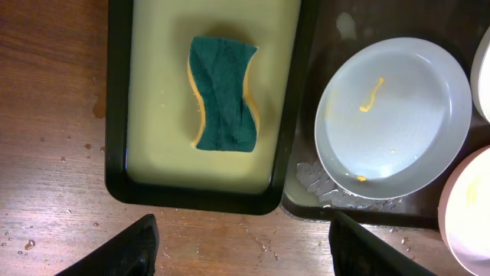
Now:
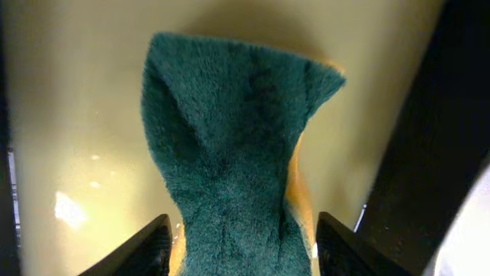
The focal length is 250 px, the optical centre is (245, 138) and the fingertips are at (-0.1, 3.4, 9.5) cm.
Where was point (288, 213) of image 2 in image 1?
[243, 102]
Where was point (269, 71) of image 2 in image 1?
[230, 46]
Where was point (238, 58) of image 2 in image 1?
[221, 44]
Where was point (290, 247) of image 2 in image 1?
[246, 115]
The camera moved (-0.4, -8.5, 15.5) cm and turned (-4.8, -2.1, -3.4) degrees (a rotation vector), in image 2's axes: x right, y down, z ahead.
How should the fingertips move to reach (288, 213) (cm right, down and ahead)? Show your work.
In image 1: (243, 102)
Lens distortion: small
With the camera's turn undone = (243, 102) rotated by (4.8, 2.1, 3.4) degrees = (255, 81)
Disparity in y = 81 - 213 = -132 px
Pixels from centre = 81 - 138 = -57 px
Depth = (focal length * move down - pixels from centre * move ahead) / disparity = (250 * (-8.5) - (-57) * 15.5) / (-132) = (-2125 - (-883.5)) / (-132) = -1241.5 / (-132) = 9.4 cm
Right of the camera = (x - centre x) * depth / focal length = (288 - 245) * 9.4 / 250 = 1.6 cm
Down from the camera = (y - centre y) * depth / focal length = (213 - 138) * 9.4 / 250 = 2.8 cm
From the fingertips = (right, down, depth) - fingertips = (1.6, 2.8, 9.4) - (-0.1, 3.4, 9.5) = (1.7, -0.6, -0.1) cm
Would the fingertips close on that exact spot? yes
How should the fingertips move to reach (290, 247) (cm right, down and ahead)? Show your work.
In image 1: (246, 115)
Lens distortion: small
With the camera's turn undone = (246, 115) rotated by (4.8, 2.1, 3.4) degrees = (257, 94)
Disparity in y = 94 - 247 = -153 px
Pixels from centre = 94 - 138 = -44 px
Depth = (focal length * move down - pixels from centre * move ahead) / disparity = (250 * (-8.5) - (-44) * 15.5) / (-153) = (-2125 - (-682)) / (-153) = -1443 / (-153) = 9.4 cm
Right of the camera = (x - centre x) * depth / focal length = (290 - 245) * 9.4 / 250 = 1.7 cm
Down from the camera = (y - centre y) * depth / focal length = (247 - 138) * 9.4 / 250 = 4.1 cm
From the fingertips = (right, down, depth) - fingertips = (1.7, 4.1, 9.4) - (-0.1, 3.4, 9.5) = (1.8, 0.7, -0.1) cm
Would the fingertips close on that exact spot? yes
